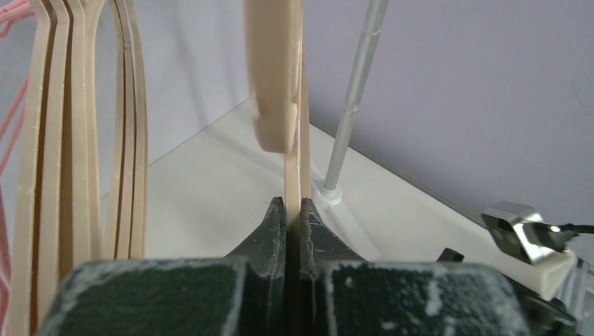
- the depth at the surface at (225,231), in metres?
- 0.581 metres
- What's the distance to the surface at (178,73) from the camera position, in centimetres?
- 58.8 centimetres
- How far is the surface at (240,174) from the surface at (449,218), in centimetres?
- 45.6 centimetres
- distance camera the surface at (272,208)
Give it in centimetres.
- 12.4 centimetres
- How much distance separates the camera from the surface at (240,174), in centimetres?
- 66.4 centimetres
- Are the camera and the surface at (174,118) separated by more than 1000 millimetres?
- No
